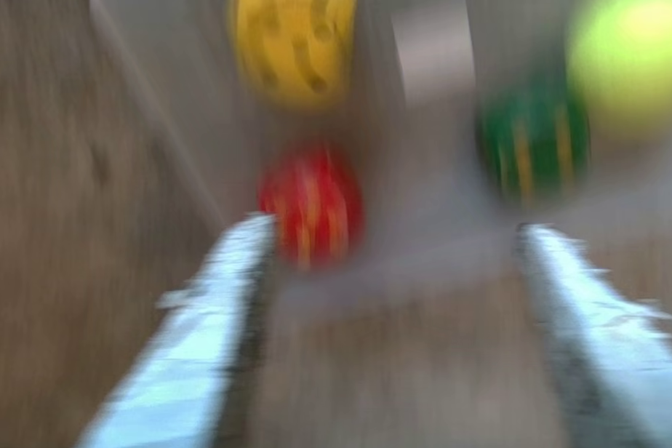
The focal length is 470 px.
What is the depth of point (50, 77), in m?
0.262
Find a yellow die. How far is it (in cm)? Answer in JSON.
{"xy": [293, 48], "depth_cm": 21.2}
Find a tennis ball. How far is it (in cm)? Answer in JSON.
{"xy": [642, 62], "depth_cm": 21.2}
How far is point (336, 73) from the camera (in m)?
0.231
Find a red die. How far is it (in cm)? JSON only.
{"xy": [313, 204], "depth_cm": 25.1}
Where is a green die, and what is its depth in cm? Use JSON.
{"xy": [533, 145], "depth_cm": 24.0}
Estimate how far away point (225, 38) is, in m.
0.252
